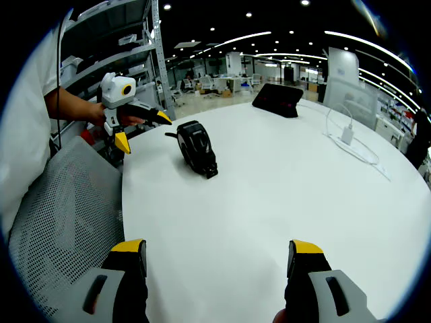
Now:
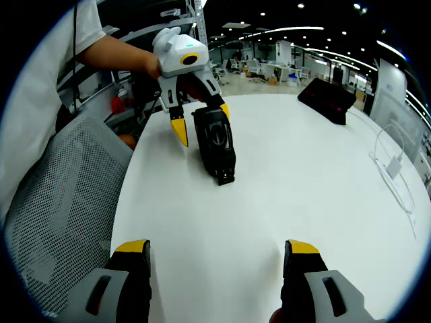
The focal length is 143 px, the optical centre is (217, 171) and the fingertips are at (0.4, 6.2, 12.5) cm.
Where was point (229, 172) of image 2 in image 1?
[212, 167]
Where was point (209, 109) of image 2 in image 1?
[190, 123]
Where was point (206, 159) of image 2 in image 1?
[193, 161]
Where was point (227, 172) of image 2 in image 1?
[211, 167]
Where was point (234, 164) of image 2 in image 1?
[215, 161]
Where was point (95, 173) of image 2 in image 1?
[92, 194]
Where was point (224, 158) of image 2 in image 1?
[207, 157]
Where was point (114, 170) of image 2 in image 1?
[108, 190]
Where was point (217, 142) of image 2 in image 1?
[202, 145]
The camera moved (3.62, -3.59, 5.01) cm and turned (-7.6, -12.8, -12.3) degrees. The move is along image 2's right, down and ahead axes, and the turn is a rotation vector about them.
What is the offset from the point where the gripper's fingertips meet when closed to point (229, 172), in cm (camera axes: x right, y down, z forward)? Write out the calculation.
Match in image 1: (212, 167)
Lens distortion: small
With the camera's turn undone = (212, 167) rotated by (7.6, 12.8, 12.3) degrees = (247, 150)
Disparity in y = 150 - 172 = -22 px
Pixels from centre = 150 - 171 = -21 px
Depth = (focal length * move down - pixels from centre * move ahead) / disparity = (143 * (-3.59) - (-21) * 5.01) / (-22) = (-513.37 - (-105.21)) / (-22) = -408.16 / (-22) = 18.6 cm
Right of the camera = (x - centre x) * depth / focal length = (229 - 217) * 18.6 / 143 = 1.6 cm
Down from the camera = (y - centre y) * depth / focal length = (172 - 171) * 18.6 / 143 = 0.1 cm
From the fingertips = (right, down, depth) - fingertips = (1.6, 0.1, 18.6) - (0.4, 6.2, 12.5) = (1.2, -6.1, 6.1) cm
Is that point where the fingertips would close? no
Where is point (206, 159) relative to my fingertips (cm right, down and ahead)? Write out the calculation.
Match in image 1: (193, 161)
Lens distortion: small
With the camera's turn undone = (193, 161) rotated by (7.6, 12.8, 12.3) degrees = (230, 140)
Disparity in x = 230 - 206 = 24 px
Pixels from centre = 230 - 217 = 13 px
Depth = (focal length * move right - pixels from centre * move ahead) / disparity = (143 * 3.62 - 13 * 5.01) / 24 = (517.66 - 65.13) / 24 = 452.53 / 24 = 18.9 cm
Right of the camera = (x - centre x) * depth / focal length = (206 - 217) * 18.9 / 143 = -1.5 cm
Down from the camera = (y - centre y) * depth / focal length = (159 - 171) * 18.9 / 143 = -1.6 cm
From the fingertips = (right, down, depth) - fingertips = (-1.5, -1.6, 18.9) - (0.4, 6.2, 12.5) = (-1.9, -7.8, 6.4) cm
Is that point where the fingertips would close? no
